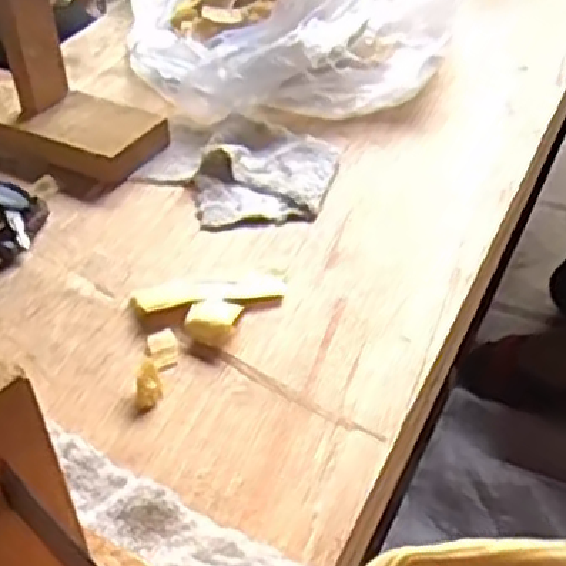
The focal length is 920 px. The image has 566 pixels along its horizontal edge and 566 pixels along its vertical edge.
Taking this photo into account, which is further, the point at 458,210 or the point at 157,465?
the point at 458,210

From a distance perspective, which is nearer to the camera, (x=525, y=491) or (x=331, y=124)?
(x=331, y=124)

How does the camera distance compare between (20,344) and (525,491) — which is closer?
(20,344)

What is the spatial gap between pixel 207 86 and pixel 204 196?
10.6 centimetres

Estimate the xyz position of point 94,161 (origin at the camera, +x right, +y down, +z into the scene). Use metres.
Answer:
(-0.116, -0.075, 0.563)

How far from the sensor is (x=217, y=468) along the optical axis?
38.4cm

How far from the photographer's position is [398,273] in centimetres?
48.9

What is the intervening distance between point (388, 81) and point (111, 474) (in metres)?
0.379

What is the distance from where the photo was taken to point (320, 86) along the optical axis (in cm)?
62.2

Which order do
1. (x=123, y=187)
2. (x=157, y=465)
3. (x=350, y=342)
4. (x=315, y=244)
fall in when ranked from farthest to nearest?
(x=123, y=187), (x=315, y=244), (x=350, y=342), (x=157, y=465)

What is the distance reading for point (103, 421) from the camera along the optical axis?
408mm

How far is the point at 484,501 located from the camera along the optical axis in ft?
2.927

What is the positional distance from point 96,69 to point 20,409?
506 mm

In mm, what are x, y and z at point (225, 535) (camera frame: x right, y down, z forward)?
(-22, 96, 353)

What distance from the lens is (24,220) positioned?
52.6 centimetres

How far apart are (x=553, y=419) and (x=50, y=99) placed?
25.74 inches

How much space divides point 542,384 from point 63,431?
731mm

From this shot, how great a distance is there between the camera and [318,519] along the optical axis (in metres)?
0.363

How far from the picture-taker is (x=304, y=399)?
41.4 centimetres

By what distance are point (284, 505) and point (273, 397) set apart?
5.9 centimetres

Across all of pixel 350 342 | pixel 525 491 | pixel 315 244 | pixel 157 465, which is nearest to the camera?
pixel 157 465

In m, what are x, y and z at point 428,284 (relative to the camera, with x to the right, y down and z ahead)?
(0.075, 0.001, 0.481)

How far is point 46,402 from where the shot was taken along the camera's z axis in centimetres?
41.5
